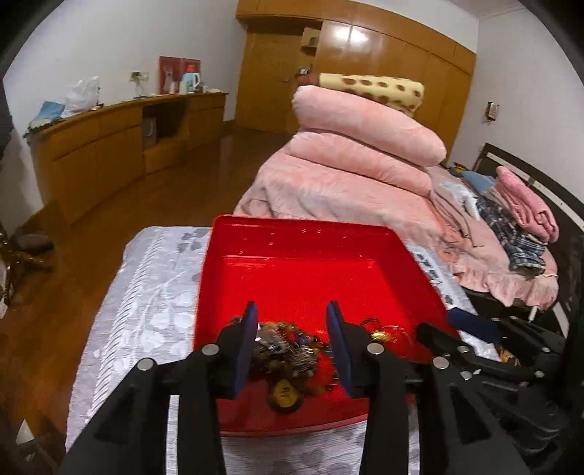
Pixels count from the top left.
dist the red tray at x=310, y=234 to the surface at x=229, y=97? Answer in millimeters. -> It's about 3684 mm.
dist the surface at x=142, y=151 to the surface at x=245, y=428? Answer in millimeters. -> It's about 1781 mm.
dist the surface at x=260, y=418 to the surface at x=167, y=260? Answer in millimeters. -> It's about 226 mm.
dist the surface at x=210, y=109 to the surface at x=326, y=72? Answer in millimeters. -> It's about 1631 mm.
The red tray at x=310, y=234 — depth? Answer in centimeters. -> Looks like 29.6 cm.
